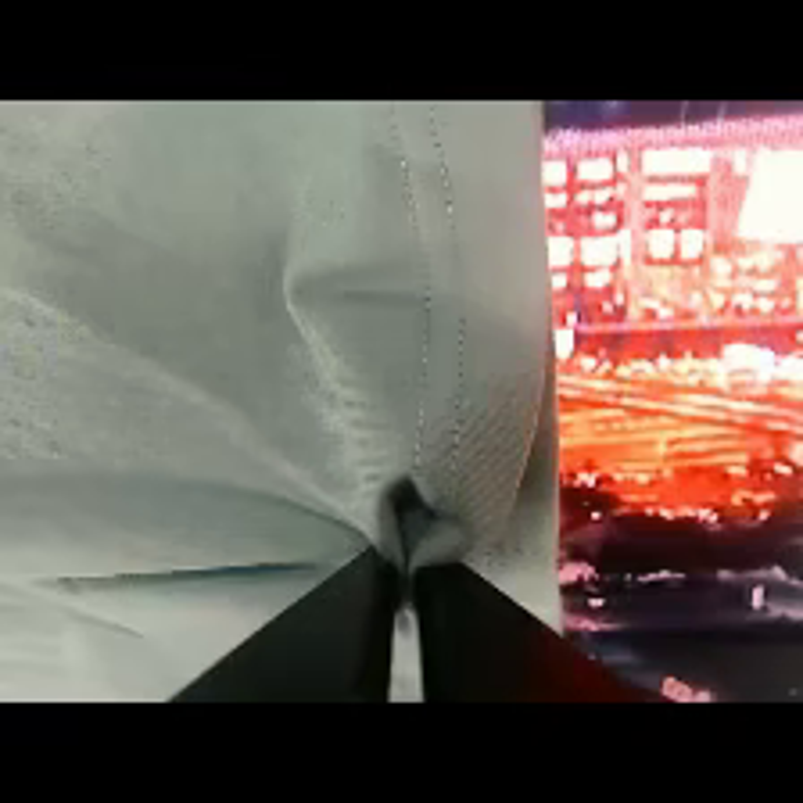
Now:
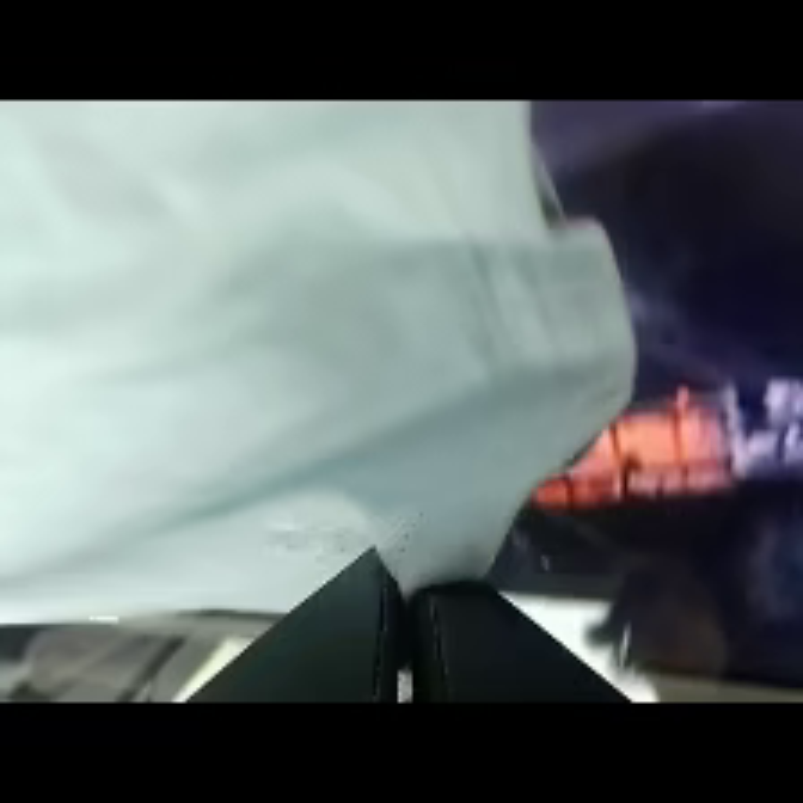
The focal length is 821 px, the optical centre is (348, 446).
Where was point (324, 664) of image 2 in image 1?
on the gripper
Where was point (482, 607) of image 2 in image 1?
on the gripper
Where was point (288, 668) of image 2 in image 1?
on the gripper
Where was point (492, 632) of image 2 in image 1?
on the gripper
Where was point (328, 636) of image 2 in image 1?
on the gripper
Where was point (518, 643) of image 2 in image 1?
on the gripper
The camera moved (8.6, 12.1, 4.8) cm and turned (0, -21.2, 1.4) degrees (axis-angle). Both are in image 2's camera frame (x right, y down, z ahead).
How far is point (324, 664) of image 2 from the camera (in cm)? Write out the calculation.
In image 1: it moves with the camera, so can't triangulate
Estimated depth ≈ 11.0 cm
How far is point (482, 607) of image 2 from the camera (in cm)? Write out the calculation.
In image 1: it moves with the camera, so can't triangulate
Estimated depth ≈ 13.0 cm
